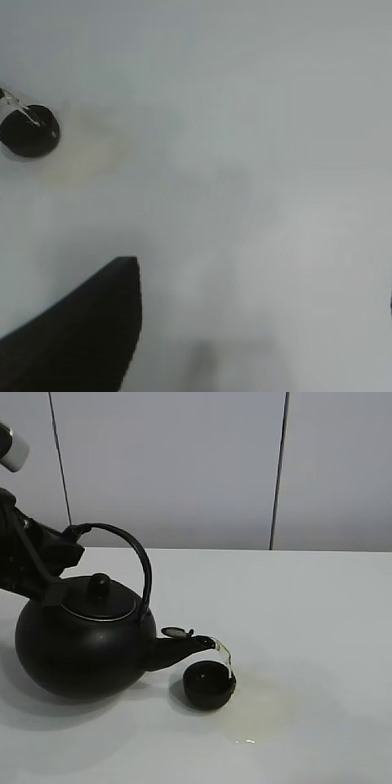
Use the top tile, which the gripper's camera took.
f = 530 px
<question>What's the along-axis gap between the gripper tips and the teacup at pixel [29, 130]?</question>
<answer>Around 0.29 metres forward.</answer>
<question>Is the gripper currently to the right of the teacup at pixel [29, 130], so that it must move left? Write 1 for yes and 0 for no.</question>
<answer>1</answer>
